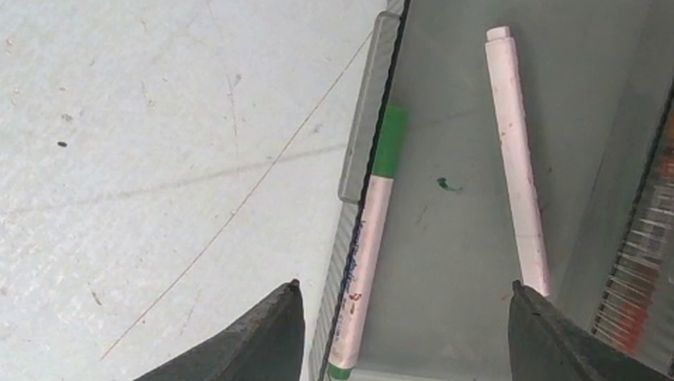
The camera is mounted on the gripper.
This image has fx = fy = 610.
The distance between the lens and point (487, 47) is 10.4 in.
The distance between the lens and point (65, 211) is 10.4 in.
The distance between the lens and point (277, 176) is 10.7 in.
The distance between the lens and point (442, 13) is 10.7 in.
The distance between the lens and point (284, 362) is 4.9 in.
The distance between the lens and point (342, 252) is 10.4 in.
